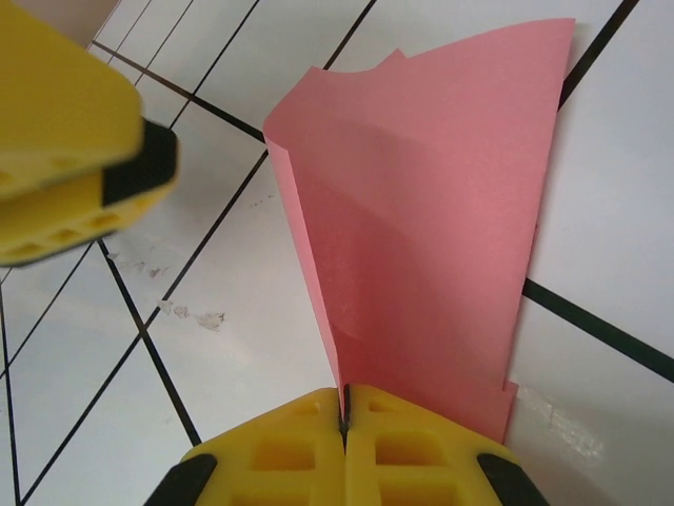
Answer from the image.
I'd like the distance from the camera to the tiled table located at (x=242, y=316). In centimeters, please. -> 15 centimeters
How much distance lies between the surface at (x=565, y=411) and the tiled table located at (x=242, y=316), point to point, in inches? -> 4 inches
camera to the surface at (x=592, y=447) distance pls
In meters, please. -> 0.08 meters
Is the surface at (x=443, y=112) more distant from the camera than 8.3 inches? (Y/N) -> N
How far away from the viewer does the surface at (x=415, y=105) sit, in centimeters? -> 13 centimeters
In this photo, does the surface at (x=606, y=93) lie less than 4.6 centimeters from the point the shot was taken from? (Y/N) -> N
